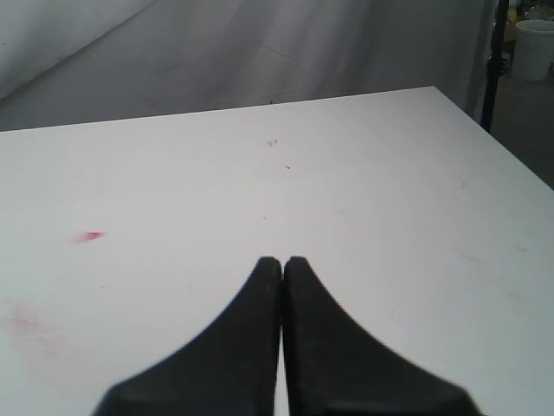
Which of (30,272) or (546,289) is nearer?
(546,289)

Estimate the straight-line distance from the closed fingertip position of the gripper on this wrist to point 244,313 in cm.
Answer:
3.8

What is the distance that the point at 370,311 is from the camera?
0.331 meters

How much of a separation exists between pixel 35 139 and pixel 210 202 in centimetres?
33.2

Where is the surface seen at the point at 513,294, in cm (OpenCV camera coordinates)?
(18.5, 8.0, 33.5)

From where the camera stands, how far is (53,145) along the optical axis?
1.990ft

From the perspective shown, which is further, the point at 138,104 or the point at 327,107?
the point at 138,104

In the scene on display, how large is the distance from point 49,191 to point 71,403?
291mm

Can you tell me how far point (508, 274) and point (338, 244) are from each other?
14.0 centimetres

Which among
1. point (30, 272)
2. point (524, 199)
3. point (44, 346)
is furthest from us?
point (524, 199)

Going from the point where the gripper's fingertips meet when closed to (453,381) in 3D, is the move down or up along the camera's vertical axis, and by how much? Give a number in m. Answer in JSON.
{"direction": "down", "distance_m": 0.091}

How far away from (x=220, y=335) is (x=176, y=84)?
36.65 inches

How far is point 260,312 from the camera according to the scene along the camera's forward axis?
0.279ft

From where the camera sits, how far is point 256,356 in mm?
67

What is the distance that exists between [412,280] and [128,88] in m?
0.778

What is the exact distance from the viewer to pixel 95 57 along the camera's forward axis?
34.74 inches

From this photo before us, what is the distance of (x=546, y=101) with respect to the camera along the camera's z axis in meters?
2.254

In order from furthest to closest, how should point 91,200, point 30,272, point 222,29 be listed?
point 222,29
point 91,200
point 30,272

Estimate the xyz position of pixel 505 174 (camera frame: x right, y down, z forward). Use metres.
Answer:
(0.250, -0.017, 0.469)

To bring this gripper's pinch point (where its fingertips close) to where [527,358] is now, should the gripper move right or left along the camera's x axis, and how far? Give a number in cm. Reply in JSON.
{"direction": "right", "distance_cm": 16.8}

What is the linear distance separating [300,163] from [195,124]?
7.92 inches

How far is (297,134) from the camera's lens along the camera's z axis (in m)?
0.588

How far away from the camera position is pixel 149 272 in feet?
1.256

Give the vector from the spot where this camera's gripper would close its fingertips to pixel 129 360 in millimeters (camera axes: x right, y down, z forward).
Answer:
(-107, 88, 189)

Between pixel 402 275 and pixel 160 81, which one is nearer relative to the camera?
pixel 402 275

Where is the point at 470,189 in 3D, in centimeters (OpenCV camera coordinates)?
(20.4, -0.1, 45.2)

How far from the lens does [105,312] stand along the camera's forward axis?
34.8 cm
